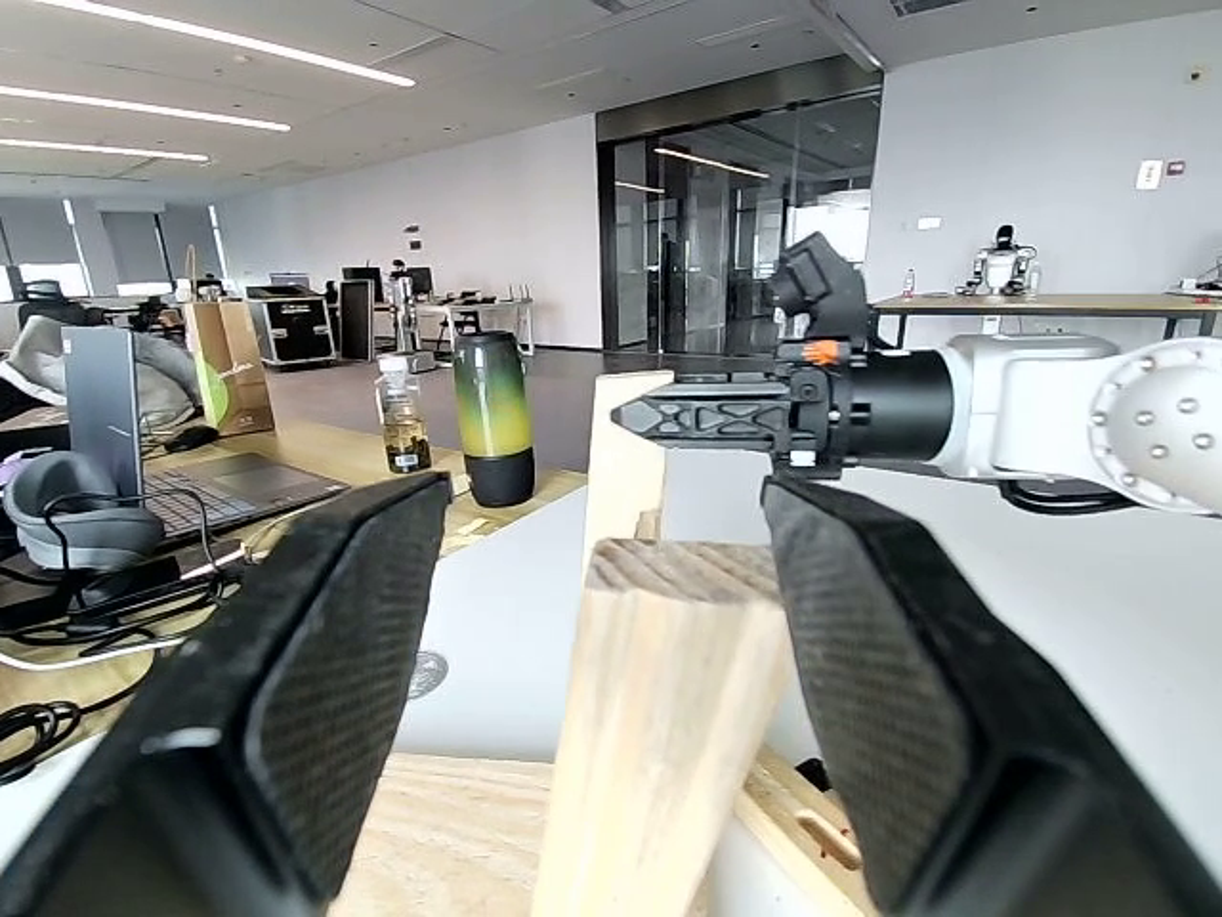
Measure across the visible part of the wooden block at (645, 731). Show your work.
Physical size ≈ 3.8 cm
Endpoints: (565, 719), (757, 749)
Size in pixels = √((757 − 565)² + (749 − 719)²) = 194 px
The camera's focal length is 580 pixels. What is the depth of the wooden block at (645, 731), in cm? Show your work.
Distance from the camera = focal length × physical size ÷ size in pixels = 580 × 3.8 ÷ 194 = 11.4 cm
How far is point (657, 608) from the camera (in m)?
0.103
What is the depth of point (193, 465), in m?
1.045
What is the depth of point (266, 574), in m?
0.063
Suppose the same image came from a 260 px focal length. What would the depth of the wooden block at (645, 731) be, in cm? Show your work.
Distance from the camera = focal length × physical size ÷ size in pixels = 260 × 3.8 ÷ 194 = 5.1 cm
